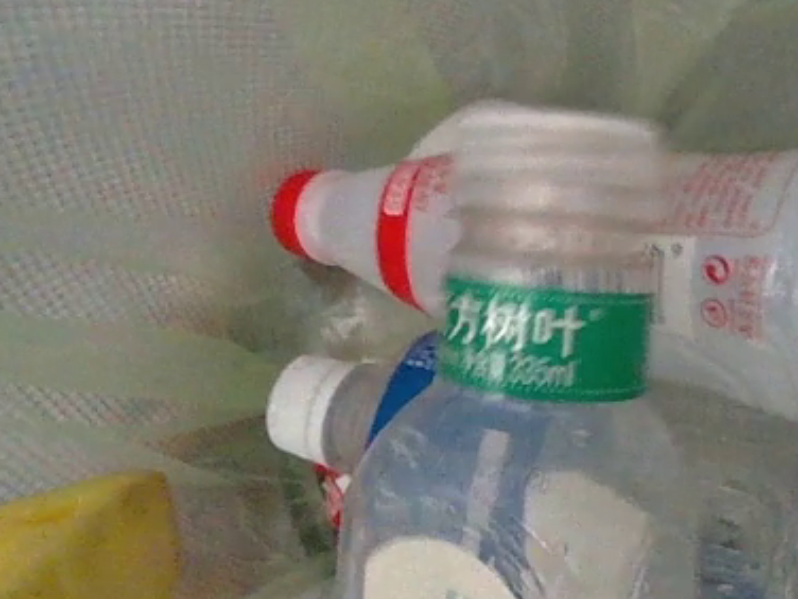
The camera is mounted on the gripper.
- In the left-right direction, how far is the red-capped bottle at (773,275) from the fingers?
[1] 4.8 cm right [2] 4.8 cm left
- [1] 4.8 cm right
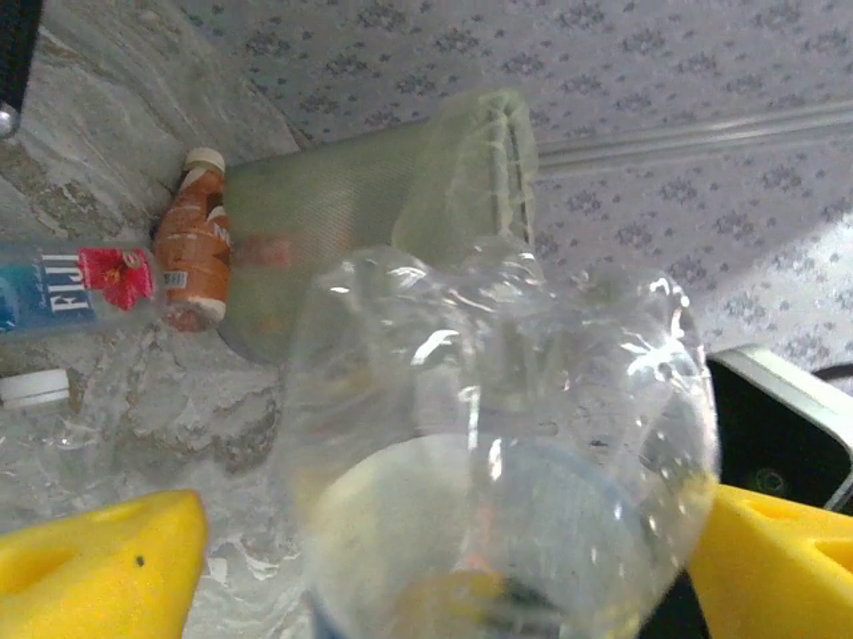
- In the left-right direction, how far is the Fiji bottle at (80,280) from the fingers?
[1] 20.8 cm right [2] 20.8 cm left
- [2] 20.8 cm left
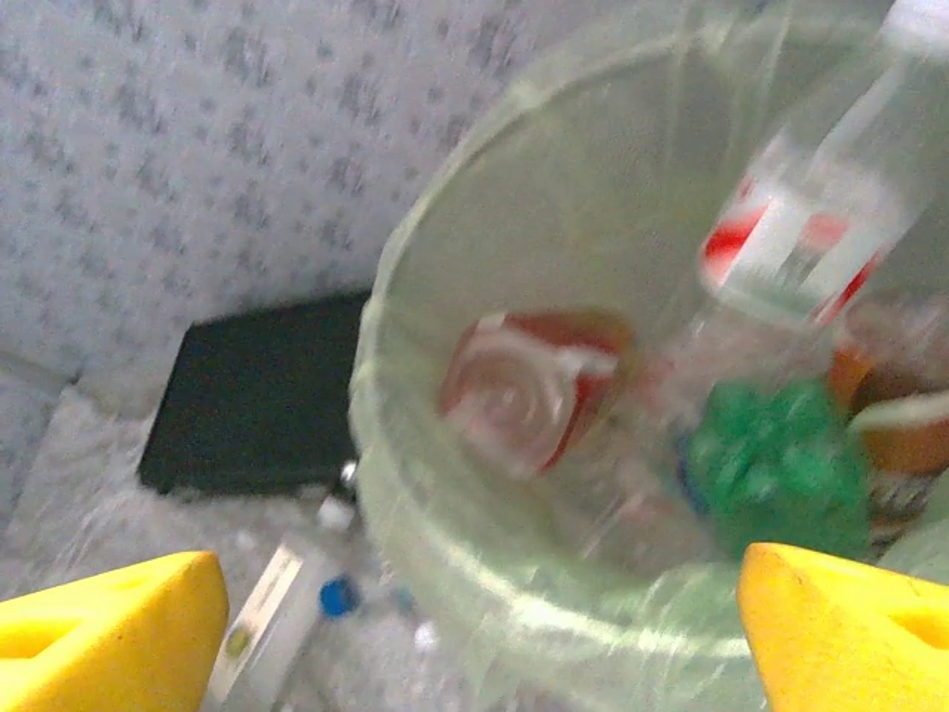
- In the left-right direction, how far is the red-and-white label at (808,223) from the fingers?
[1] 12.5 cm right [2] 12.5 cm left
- [1] 12.5 cm right
